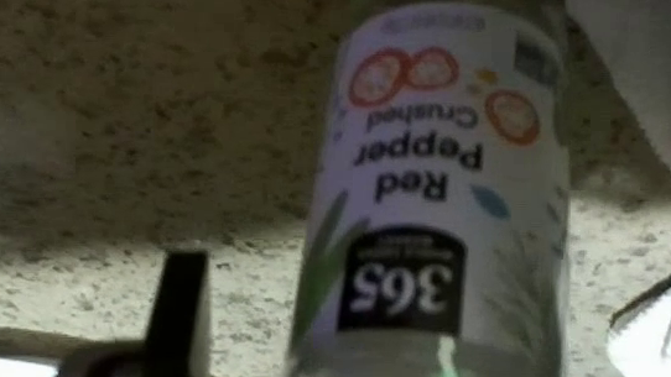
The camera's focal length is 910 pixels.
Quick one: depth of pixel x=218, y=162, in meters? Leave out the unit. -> 0.257
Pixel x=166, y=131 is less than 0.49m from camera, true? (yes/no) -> yes
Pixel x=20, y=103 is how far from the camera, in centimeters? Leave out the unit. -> 24.3
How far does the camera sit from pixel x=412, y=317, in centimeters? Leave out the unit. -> 13.9
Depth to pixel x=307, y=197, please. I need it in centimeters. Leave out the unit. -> 26.7
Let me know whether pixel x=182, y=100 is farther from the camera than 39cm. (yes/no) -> no
